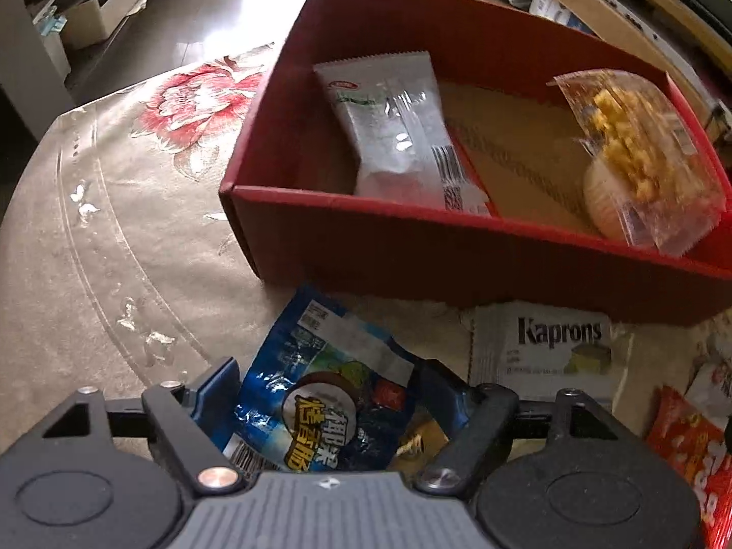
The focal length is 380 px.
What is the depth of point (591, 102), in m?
0.146
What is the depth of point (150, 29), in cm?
78.8
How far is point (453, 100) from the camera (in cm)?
22.0
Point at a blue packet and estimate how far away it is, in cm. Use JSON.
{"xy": [326, 398], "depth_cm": 13.0}
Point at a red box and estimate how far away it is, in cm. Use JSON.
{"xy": [298, 226], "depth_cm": 12.0}
